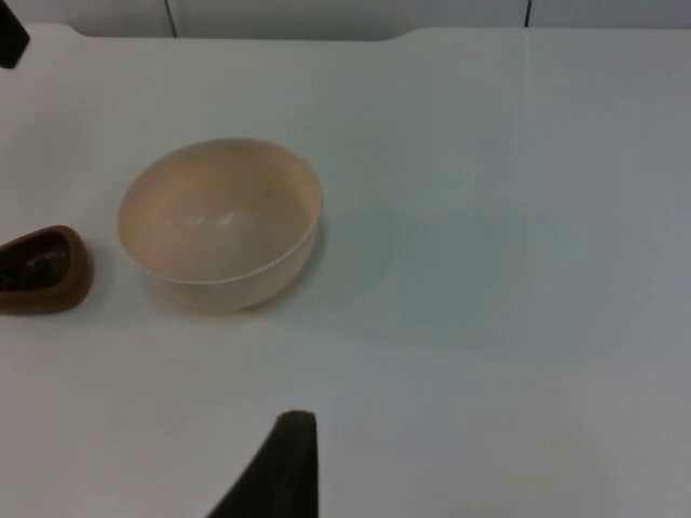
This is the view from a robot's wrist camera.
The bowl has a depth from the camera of 54.3 centimeters.
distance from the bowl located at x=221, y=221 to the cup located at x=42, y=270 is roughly 14.2 centimeters
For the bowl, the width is 14.0 centimeters.
